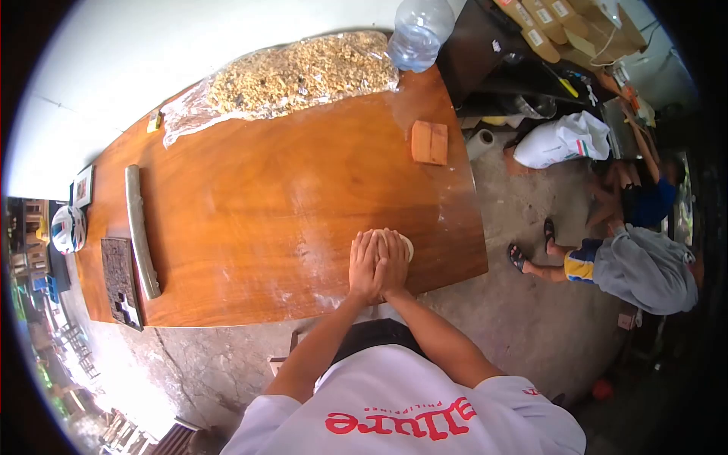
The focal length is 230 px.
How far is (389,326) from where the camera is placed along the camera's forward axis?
536 mm

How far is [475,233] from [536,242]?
1.299 metres

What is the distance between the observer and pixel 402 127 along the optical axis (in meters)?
0.653

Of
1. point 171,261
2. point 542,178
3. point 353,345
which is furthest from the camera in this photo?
point 542,178

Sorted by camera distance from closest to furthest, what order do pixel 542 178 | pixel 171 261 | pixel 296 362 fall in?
1. pixel 296 362
2. pixel 171 261
3. pixel 542 178

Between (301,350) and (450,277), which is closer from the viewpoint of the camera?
(301,350)

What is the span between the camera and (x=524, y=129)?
1.308 m

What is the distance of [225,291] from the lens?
631 millimetres

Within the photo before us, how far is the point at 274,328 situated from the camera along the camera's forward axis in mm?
1432

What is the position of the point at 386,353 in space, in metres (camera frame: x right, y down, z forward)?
(0.046, 0.259, 0.420)

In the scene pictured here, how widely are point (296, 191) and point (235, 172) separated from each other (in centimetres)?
21.6

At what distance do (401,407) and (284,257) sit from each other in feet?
1.696

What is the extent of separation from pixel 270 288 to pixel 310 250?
0.175 metres

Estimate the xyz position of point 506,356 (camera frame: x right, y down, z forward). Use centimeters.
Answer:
(122.5, 112.0, 148.3)

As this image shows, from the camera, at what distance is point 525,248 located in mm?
1449

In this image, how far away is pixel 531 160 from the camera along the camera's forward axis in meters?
1.330

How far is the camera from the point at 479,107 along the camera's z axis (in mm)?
980

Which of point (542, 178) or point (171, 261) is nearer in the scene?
point (171, 261)

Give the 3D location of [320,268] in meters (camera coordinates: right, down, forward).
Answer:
(-0.123, 0.123, 0.651)

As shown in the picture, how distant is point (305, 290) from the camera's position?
0.648m

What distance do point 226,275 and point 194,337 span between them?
59.00 inches

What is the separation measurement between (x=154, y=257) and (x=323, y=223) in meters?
0.695

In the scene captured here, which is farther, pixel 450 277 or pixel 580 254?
pixel 580 254
